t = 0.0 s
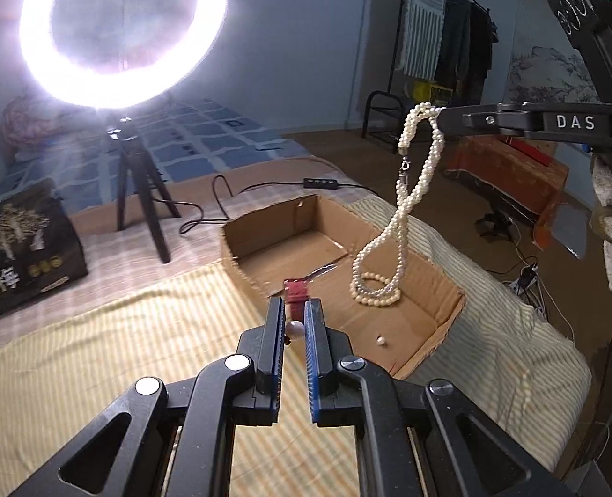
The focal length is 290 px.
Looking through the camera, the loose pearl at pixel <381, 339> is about 29.3 cm away.
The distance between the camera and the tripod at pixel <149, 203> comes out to 34.8 cm.
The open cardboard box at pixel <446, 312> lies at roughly 31.1 cm from the camera.
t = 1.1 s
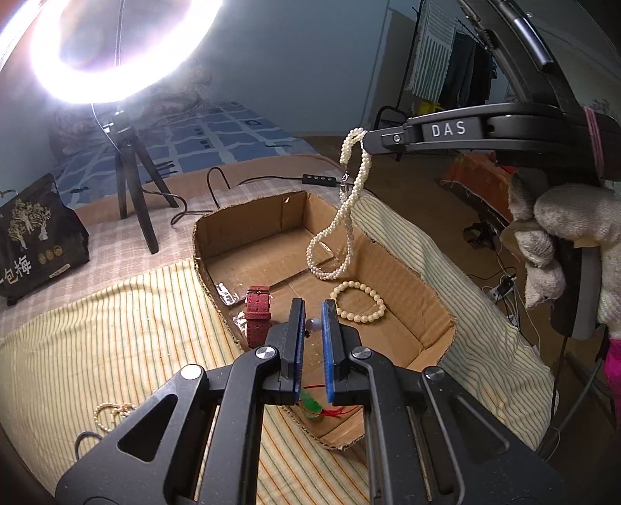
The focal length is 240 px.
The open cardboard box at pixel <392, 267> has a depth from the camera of 25.1 cm.
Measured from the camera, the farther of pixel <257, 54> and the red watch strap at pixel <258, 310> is pixel <257, 54>.
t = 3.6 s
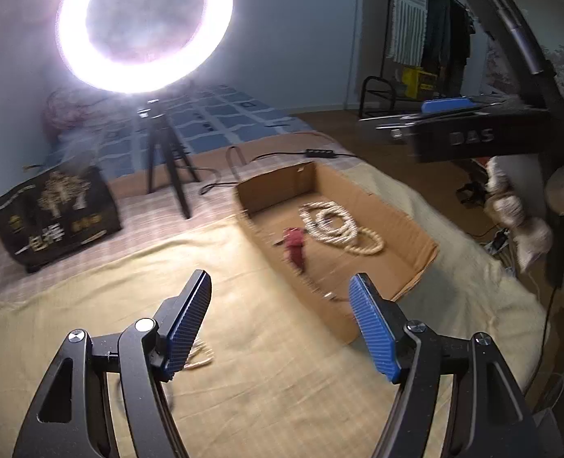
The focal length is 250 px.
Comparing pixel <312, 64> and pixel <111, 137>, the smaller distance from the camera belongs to pixel <111, 137>.
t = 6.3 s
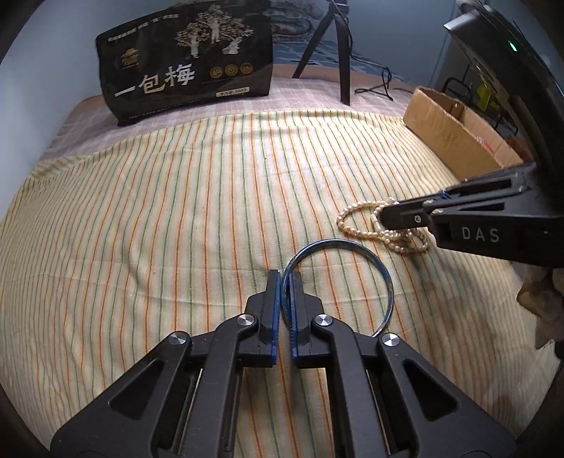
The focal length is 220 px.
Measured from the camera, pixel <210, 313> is 10.7 cm away.
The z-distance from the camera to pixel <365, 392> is 4.0 cm.
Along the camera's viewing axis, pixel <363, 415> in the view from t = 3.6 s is 19.1 cm out.
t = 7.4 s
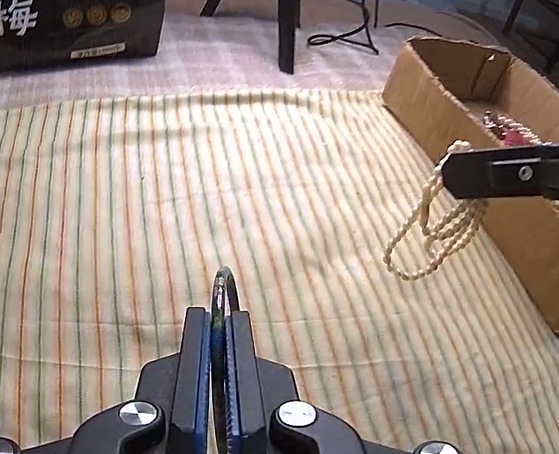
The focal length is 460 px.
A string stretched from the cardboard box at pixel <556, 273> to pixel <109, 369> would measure 26.3 cm.
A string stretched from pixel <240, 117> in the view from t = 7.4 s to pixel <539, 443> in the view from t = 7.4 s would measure 29.4 cm.
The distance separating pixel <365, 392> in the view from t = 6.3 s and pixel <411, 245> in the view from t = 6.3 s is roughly 12.6 cm.
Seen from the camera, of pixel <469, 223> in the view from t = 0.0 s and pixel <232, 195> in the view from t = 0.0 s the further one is pixel <469, 223> in the view from t = 0.0 s.
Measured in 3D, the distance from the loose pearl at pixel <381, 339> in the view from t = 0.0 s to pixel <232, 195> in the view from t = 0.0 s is 37.0 cm.
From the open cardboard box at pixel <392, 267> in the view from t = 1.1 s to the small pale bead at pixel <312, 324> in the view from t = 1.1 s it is 10.6 cm.
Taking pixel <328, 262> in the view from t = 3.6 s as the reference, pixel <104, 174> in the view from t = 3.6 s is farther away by 18.5 cm.
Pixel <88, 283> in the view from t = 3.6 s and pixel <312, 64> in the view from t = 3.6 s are 200.9 cm apart.
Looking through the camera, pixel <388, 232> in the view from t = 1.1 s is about 37.7 cm away.
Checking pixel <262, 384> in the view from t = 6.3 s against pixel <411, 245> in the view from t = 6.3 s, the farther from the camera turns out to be pixel <411, 245> in the view from t = 6.3 s.
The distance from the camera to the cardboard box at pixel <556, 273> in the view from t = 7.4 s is 25.5 cm.
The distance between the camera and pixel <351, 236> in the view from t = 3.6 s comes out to 35.6 cm.
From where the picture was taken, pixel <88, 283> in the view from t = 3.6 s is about 27.9 cm away.
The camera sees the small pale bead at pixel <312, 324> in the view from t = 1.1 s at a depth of 24.1 cm.
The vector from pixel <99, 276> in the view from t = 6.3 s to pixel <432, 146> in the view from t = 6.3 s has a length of 36.9 cm.
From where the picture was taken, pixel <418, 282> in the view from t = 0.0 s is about 33.7 cm away.
